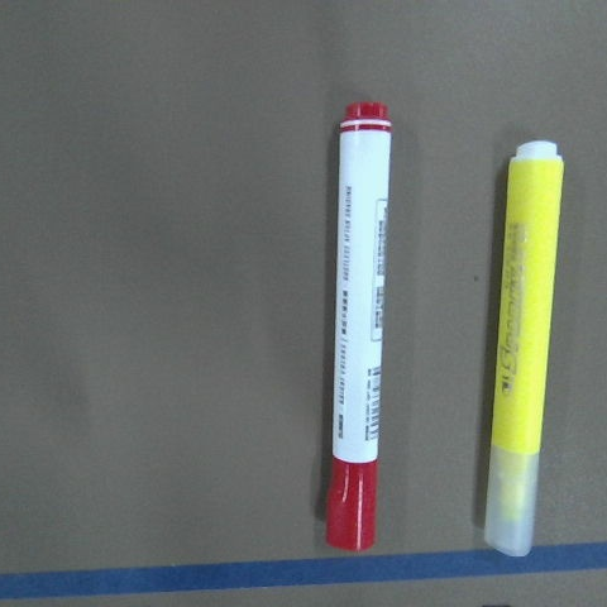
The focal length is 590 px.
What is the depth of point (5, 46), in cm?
19.1
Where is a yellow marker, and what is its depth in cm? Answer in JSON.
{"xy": [538, 167], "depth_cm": 17.9}
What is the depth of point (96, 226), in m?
0.198
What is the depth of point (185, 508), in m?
0.210
